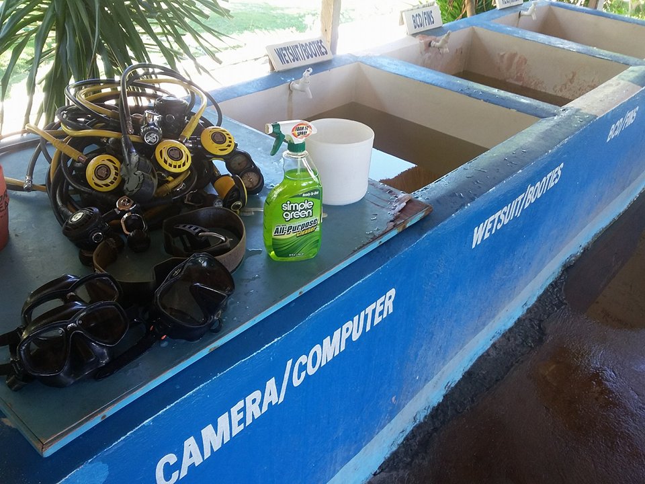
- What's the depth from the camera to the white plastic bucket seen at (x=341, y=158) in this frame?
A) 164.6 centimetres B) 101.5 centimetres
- A) 164.6 centimetres
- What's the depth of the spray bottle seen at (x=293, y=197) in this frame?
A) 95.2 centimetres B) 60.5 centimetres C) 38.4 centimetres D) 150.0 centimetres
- D) 150.0 centimetres
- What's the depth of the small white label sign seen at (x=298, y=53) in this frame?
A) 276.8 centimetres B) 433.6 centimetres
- A) 276.8 centimetres
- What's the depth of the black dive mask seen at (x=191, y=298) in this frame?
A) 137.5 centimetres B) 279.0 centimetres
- A) 137.5 centimetres
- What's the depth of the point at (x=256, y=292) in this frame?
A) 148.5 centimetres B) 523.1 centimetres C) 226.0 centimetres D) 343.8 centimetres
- A) 148.5 centimetres
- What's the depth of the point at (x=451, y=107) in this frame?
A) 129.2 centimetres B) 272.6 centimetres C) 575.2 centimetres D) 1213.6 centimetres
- B) 272.6 centimetres
